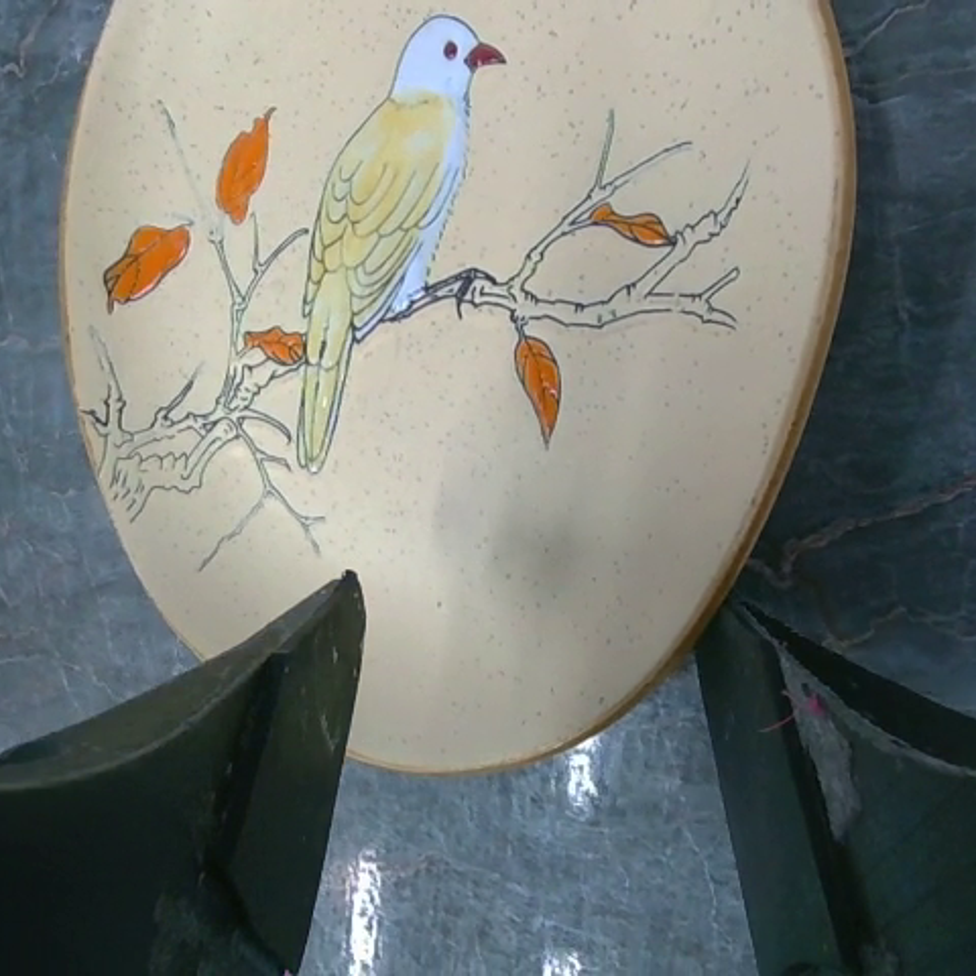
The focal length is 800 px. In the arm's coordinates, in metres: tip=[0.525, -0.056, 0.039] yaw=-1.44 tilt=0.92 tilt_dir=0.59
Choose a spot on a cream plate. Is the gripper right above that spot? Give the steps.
Cream plate: at (511, 395)
Where the gripper would land: (548, 592)
Error right in the image: about -0.011 m
Error up in the image: about 0.039 m
Image right, in the arm's axes = (cos(yaw), sin(yaw)) = (cos(-1.44), sin(-1.44)) = (0.130, -0.991)
Image up, in the arm's axes = (-sin(yaw), cos(yaw)) = (0.991, 0.130)
Move = error right * image right + error up * image up = -0.011 * (0.130, -0.991) + 0.039 * (0.991, 0.130) = (0.037, 0.016) m
Target = tip + move = (0.525, -0.056) + (0.037, 0.016) = (0.562, -0.040) m
Length of the move = sqrt(0.037^2 + 0.016^2) = 0.040 m
Lined up (within 0.02 m)? 0.040 >= 0.02, so no
